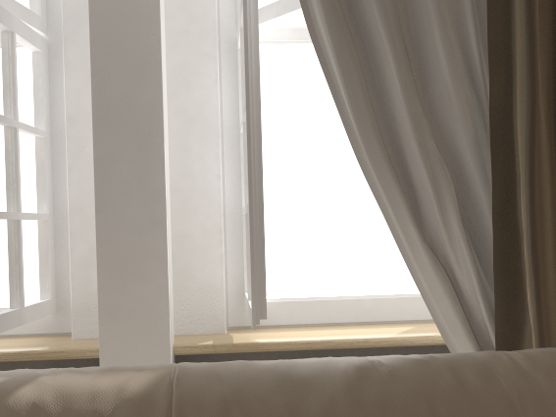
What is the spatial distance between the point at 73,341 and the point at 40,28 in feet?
3.37

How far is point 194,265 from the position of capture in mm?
2842

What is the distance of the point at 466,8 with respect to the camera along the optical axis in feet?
7.14

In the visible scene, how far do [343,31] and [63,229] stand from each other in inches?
50.3

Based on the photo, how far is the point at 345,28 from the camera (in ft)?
7.07

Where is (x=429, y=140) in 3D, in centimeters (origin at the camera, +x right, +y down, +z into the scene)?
(37, -17, 215)

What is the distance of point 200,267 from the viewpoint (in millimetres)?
2843

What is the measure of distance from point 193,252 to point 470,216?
993 mm

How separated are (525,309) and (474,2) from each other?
0.77 meters

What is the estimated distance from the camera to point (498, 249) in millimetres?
2111

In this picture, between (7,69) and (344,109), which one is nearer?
(344,109)

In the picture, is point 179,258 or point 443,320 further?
point 179,258

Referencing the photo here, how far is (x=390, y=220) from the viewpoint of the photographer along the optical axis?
2.19 m

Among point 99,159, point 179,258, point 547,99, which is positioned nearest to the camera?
point 547,99

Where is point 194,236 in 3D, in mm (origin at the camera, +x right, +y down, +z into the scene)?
(-273, 93, 2842)

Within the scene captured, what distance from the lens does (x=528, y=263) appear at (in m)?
2.03

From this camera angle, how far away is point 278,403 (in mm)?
1462

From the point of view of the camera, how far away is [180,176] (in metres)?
2.85

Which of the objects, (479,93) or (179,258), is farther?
(179,258)

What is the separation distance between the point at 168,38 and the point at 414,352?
4.31 ft

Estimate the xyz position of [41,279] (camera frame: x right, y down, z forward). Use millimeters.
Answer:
(-782, 234, 2872)

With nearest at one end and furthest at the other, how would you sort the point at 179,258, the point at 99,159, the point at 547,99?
the point at 547,99, the point at 99,159, the point at 179,258

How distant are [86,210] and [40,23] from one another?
64cm
